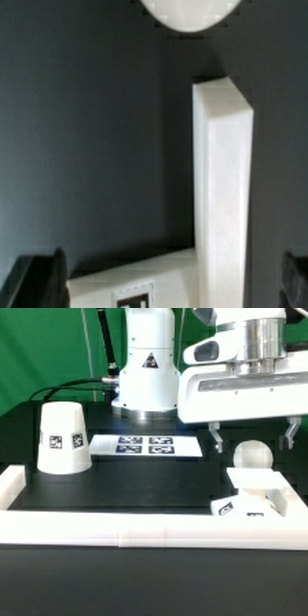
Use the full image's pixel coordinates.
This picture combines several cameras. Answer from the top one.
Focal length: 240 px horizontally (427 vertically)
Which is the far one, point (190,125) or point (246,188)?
point (190,125)
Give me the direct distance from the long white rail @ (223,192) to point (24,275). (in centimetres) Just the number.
8.6
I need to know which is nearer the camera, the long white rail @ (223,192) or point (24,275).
point (24,275)
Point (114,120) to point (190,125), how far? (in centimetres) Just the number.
4.4
